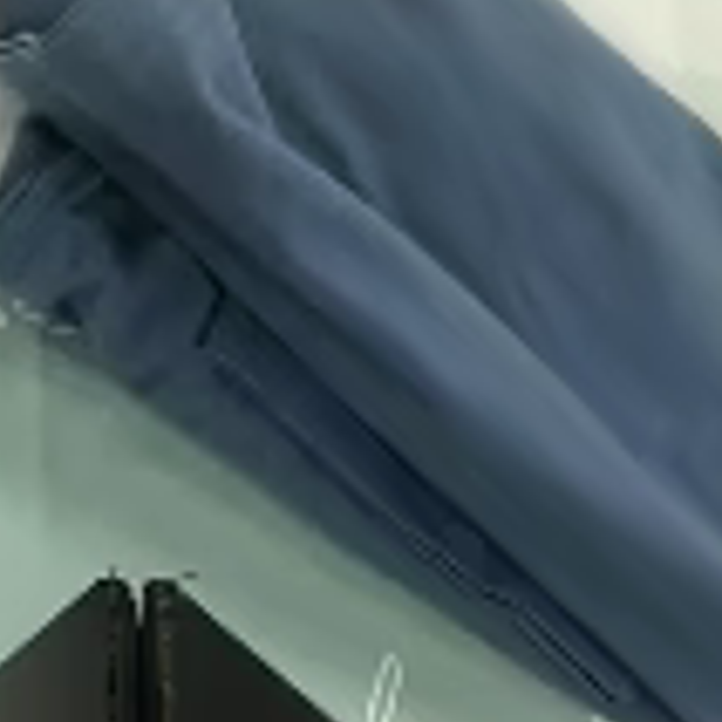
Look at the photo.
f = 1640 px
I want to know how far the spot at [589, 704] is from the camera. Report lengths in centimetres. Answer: 48.4 centimetres
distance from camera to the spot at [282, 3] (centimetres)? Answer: 45.5 centimetres
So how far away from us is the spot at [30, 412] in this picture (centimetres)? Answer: 39.8 centimetres
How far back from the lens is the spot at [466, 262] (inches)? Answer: 18.8 inches
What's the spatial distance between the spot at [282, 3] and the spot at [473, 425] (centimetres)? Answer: 12.8 centimetres
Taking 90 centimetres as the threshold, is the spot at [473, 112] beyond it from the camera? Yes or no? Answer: no
